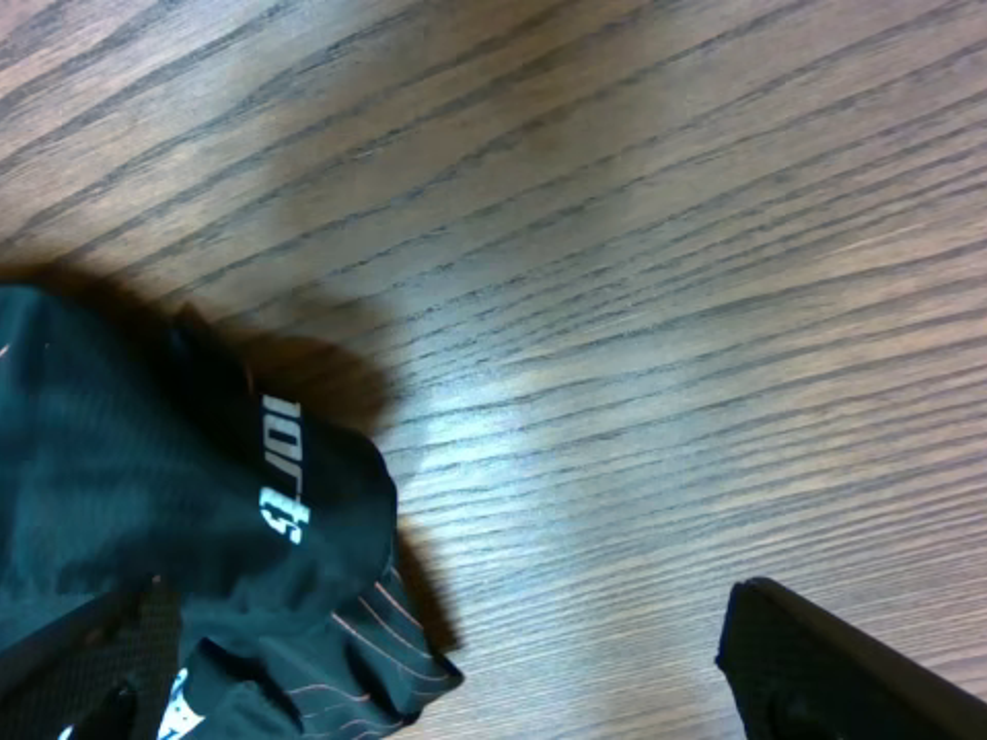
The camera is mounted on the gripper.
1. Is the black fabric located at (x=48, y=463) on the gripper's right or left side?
Left.
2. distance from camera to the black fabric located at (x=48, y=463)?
13.9 cm.
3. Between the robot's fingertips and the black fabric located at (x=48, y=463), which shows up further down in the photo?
The robot's fingertips.
